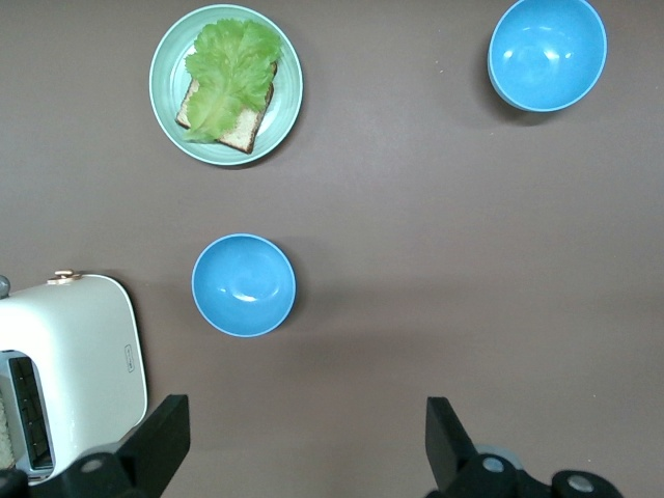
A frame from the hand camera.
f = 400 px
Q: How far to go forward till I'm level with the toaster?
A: roughly 26.4 centimeters
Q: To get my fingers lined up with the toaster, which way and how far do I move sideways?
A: left: 27.6 centimeters
